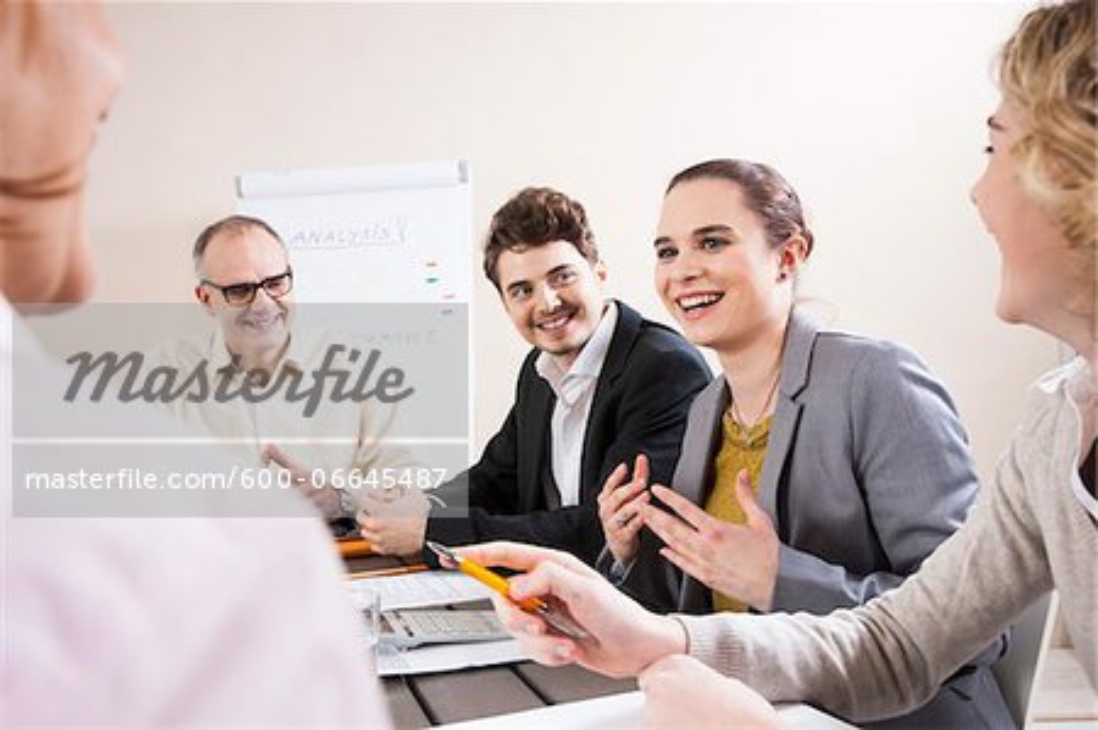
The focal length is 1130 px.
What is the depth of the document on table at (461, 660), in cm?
79.7
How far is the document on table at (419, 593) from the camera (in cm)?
105.5
